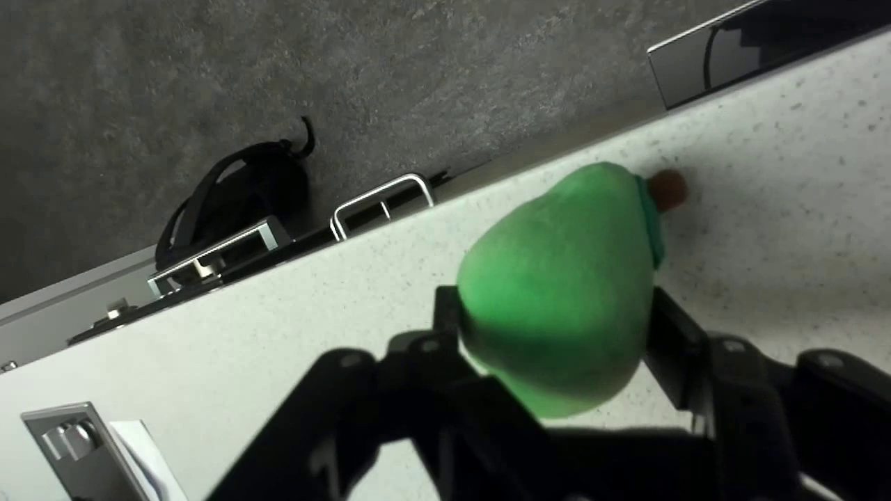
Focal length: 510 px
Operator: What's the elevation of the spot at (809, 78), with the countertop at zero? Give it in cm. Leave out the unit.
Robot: 0.0
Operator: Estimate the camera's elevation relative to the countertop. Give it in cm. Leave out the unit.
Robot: 20.1
